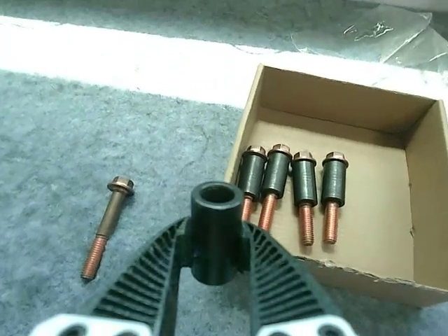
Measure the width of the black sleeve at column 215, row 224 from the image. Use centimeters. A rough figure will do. 2
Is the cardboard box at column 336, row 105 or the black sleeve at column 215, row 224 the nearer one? black sleeve
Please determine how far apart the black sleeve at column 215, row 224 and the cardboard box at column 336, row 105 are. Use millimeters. 215
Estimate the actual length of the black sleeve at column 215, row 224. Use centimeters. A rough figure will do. 4
